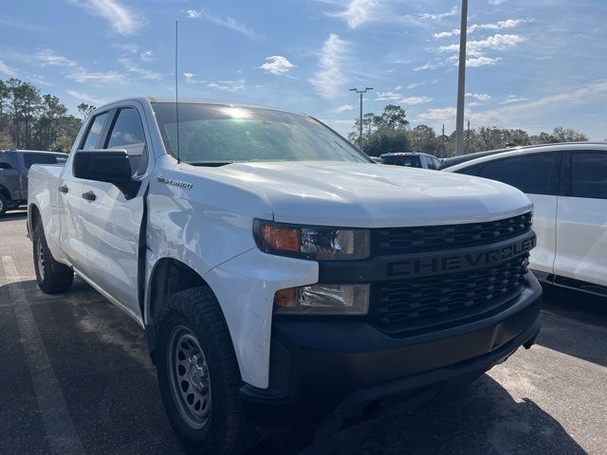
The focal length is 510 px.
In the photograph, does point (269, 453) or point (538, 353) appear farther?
point (538, 353)

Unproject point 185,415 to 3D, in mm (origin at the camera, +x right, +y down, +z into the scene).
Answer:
(-603, 962, 2611)

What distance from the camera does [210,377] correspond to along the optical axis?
7.40 feet

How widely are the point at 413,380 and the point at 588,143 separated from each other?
386 centimetres

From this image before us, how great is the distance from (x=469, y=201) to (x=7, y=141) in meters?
82.2

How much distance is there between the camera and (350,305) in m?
2.04

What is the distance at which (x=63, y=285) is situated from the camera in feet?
18.4

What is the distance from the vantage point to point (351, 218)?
2.04m

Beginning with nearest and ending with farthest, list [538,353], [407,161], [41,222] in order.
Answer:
[538,353] → [41,222] → [407,161]

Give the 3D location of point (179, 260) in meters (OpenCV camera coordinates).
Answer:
(-0.61, 0.16, 2.52)

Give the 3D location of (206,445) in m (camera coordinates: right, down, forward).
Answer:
(-0.45, 1.01, 2.37)

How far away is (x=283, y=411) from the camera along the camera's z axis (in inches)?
80.4

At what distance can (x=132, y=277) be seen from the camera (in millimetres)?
3146

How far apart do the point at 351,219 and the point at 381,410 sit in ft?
2.65

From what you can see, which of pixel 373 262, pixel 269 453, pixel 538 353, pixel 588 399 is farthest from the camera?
pixel 538 353

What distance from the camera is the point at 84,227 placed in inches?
156

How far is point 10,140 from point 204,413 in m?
84.7

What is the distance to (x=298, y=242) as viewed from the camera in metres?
2.04

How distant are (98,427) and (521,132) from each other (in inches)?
2898

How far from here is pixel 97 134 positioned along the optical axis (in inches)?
172

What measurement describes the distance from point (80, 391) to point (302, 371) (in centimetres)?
205

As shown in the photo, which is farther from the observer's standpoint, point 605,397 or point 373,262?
point 605,397

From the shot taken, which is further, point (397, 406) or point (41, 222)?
point (41, 222)
